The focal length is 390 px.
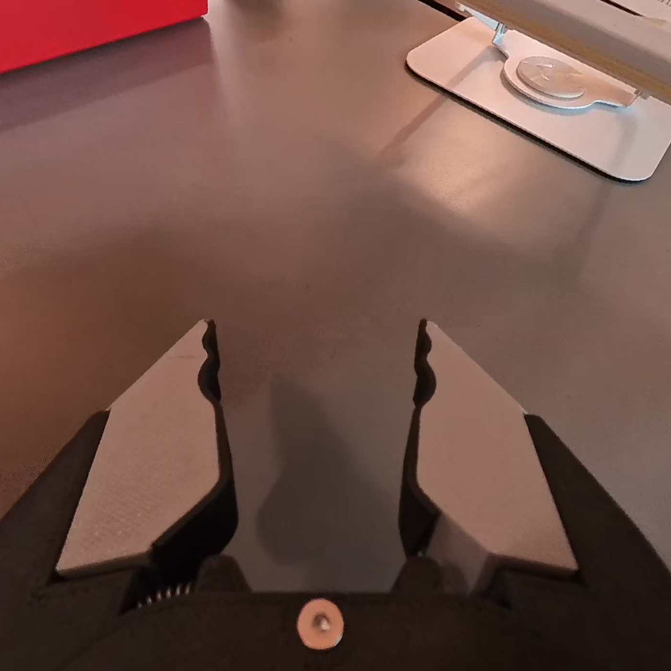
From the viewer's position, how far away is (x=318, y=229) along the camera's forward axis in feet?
0.788

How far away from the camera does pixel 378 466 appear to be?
16.8 cm

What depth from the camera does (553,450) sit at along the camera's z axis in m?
0.082

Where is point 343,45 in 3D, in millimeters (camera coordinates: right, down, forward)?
(6, -259, 369)

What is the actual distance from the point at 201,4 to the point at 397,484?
1.352 feet

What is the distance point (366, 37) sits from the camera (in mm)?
384

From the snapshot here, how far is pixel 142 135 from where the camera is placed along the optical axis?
10.32 inches

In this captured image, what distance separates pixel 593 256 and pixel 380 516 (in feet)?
0.727

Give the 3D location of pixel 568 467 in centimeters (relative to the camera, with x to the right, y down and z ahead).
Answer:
(4.6, 2.7, 7.8)

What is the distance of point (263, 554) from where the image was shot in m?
0.142

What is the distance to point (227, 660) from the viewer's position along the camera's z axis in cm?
4.3

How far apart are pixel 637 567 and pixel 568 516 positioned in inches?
0.42

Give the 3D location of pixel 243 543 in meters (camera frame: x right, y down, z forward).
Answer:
(-0.035, 0.081, 0.143)

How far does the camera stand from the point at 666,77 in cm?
22.9

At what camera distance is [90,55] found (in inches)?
11.87
